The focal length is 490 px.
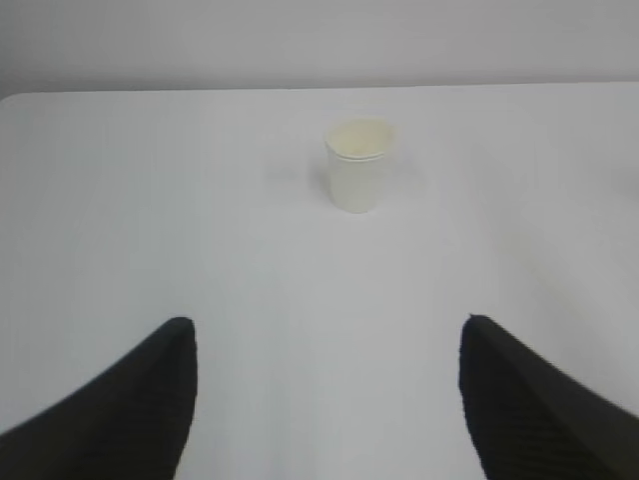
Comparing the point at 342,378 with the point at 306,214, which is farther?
the point at 306,214

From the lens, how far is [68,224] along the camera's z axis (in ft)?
1.72

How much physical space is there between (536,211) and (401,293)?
0.20 m

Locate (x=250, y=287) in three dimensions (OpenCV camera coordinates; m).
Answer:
(-0.067, 0.061, 0.470)

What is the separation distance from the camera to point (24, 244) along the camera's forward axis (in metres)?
0.50

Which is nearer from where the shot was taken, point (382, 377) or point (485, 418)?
point (485, 418)

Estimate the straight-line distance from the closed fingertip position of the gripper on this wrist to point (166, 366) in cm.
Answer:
4.0

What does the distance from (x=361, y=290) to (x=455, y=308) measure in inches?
3.47

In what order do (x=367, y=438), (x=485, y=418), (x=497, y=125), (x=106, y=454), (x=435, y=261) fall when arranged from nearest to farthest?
(x=106, y=454)
(x=485, y=418)
(x=367, y=438)
(x=435, y=261)
(x=497, y=125)

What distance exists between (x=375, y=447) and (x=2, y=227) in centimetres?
43.3

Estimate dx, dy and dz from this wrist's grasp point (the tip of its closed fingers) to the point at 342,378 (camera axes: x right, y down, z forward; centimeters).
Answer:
(1.7, 9.6, 28.6)

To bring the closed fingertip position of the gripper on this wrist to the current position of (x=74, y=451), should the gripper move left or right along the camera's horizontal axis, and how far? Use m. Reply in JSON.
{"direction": "left", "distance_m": 0.036}

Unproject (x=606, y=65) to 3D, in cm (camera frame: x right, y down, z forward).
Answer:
(43.3, -23.9, 74.9)

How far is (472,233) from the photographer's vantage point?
527mm

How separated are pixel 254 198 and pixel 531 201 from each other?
0.32m

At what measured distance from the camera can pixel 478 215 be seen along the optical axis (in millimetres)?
546

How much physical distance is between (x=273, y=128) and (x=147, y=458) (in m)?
0.59

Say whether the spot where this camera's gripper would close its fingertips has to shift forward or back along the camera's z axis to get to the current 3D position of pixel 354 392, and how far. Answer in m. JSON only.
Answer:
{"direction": "forward", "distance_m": 0.278}

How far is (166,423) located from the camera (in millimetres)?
100

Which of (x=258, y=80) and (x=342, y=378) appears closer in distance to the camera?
(x=342, y=378)

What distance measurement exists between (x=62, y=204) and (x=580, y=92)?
71.3 centimetres

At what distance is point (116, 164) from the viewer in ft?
1.95

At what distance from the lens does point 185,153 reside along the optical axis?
61.1 centimetres

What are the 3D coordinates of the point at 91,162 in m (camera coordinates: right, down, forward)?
(-0.274, -0.073, 0.595)

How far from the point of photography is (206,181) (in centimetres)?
57.6

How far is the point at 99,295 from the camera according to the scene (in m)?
0.46

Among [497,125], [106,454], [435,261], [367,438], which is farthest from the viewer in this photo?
[497,125]
